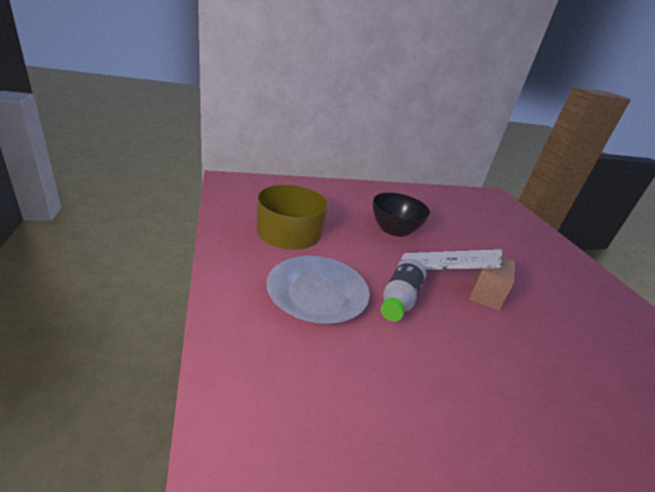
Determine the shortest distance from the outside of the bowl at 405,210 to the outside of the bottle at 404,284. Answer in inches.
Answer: 4.4 inches
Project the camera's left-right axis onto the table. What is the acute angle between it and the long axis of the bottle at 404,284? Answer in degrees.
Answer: 65°
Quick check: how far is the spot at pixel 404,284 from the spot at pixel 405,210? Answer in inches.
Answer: 11.2 inches
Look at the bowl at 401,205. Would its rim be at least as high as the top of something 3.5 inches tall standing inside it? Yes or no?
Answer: no
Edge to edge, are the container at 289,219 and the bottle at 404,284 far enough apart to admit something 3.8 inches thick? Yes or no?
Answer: yes
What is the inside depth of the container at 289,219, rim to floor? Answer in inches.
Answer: 2.3 inches
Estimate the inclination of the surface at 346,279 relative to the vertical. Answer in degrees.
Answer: 68°
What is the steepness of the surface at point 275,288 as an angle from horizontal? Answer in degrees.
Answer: 17°
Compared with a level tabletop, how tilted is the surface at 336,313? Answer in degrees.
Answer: 21°
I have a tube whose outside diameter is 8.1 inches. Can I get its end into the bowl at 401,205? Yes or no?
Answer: no
